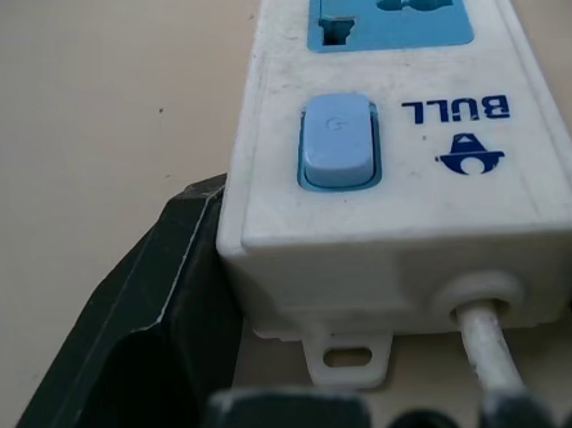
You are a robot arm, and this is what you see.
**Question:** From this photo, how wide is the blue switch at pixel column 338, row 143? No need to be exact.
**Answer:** 1 centimetre.

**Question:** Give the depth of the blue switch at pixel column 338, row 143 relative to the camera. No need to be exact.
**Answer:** 8 centimetres.

